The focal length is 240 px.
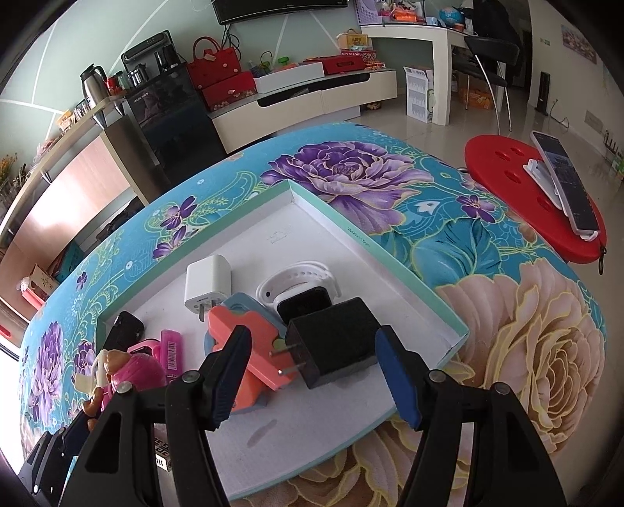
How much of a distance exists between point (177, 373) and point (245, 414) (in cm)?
7.0

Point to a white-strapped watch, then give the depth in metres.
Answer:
[300,291], 0.158 metres

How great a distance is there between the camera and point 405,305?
170mm

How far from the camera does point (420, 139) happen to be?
1160 millimetres

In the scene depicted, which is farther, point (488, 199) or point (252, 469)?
point (488, 199)

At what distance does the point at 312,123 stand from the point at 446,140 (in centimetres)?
84.1

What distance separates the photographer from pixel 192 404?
6.1 cm

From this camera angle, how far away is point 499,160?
263mm

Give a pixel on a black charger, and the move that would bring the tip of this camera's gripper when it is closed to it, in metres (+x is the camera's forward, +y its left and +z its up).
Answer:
(335, 343), offset (-0.003, -0.012, -0.005)

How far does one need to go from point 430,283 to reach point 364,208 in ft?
0.349

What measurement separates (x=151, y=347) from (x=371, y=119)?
1718 mm

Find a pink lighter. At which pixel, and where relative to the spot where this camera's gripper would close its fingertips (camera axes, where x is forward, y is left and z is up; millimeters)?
(171,346), offset (47, 124, -33)

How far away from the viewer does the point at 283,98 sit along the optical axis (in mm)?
1087

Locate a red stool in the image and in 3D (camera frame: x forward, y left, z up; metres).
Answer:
(503,167), at (0.251, -0.293, 0.153)

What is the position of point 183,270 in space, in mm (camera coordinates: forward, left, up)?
(240, 142, -2)

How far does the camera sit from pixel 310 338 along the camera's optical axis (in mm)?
127

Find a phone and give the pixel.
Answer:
(565, 187)

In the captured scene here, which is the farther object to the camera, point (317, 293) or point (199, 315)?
point (199, 315)

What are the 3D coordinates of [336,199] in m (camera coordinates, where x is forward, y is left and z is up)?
(0.256, -0.029, 0.076)

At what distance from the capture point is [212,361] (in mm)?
83

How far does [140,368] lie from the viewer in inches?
4.16

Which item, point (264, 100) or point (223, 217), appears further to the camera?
point (264, 100)
